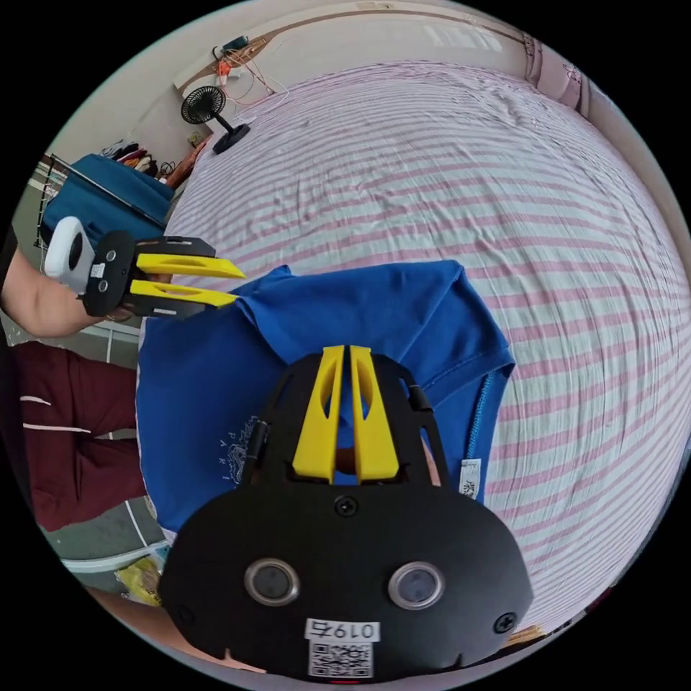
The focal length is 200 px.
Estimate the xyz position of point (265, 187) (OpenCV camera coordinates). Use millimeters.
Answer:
(-198, -398, 376)

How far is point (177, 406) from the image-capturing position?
0.330 m

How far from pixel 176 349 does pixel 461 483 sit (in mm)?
565

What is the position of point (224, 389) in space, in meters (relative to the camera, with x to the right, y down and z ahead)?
(-0.198, 0.065, 0.289)

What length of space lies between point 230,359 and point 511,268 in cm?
44.1

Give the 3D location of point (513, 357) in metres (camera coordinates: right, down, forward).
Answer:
(0.200, 0.009, 0.192)

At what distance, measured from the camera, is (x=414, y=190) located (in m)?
0.268

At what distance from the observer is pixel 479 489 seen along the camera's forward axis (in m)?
0.168

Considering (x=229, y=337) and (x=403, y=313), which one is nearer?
(x=403, y=313)

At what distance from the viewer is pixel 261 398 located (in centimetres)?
26.4

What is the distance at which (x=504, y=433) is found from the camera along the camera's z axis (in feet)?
0.578

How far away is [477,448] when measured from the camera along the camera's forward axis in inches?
7.07

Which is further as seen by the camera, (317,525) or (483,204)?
(483,204)

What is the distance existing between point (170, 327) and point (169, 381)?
139 mm

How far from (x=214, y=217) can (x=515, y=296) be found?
70.8 centimetres

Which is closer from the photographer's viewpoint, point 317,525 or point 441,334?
point 317,525

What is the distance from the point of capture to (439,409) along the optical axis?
201mm

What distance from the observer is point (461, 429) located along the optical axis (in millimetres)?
191

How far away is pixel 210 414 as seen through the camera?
0.959 feet

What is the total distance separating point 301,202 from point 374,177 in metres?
0.151

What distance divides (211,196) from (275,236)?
0.456 meters

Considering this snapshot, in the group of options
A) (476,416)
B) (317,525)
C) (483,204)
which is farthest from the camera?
(483,204)

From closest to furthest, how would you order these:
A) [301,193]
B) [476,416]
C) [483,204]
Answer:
[476,416] < [483,204] < [301,193]
